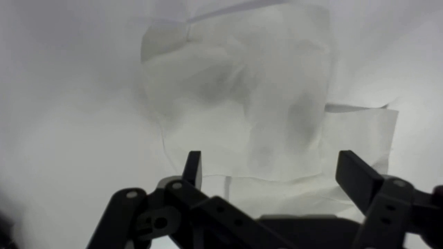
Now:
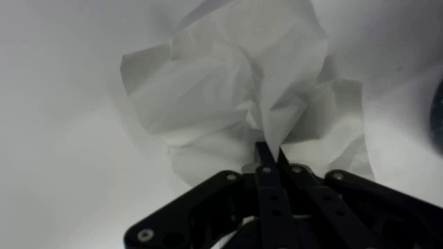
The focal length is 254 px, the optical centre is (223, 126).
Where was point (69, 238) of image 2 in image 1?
hidden
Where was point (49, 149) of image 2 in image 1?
[137, 112]
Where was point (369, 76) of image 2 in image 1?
out of view
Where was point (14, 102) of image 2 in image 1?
[99, 69]
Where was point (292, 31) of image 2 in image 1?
out of view
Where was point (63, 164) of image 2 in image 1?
[153, 125]
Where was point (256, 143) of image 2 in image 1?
moved
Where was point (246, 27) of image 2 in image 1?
out of view
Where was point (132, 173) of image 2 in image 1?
[223, 119]
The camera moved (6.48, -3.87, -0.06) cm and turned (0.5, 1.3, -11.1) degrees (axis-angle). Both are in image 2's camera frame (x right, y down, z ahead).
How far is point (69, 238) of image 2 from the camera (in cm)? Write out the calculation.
Match in image 1: hidden, so can't triangulate
Depth ≈ 22.2 cm
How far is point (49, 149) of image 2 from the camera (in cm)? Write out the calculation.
Match in image 1: (137, 112)
Lens distortion: small
Corrected for the turn = (137, 112) rotated by (-0.5, -1.3, 11.1) degrees = (135, 97)
Disparity in x = 135 - 49 = 86 px
Pixels from centre = 135 - 223 = -88 px
Depth = (focal length · move right - pixels from centre · move ahead) / disparity = (254 · 6.48 - (-88) · (-0.06)) / 86 = (1645.92 - 5.28) / 86 = 1640.64 / 86 = 19.1 cm
